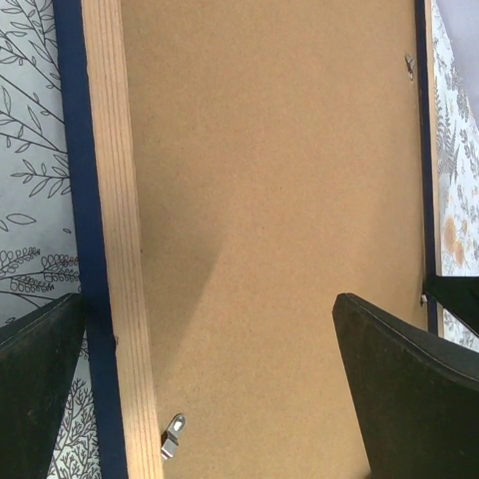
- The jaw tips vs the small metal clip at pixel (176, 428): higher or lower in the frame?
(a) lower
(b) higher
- (b)
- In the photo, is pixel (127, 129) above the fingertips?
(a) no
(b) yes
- (b)
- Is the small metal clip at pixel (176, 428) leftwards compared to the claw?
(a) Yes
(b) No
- (a)
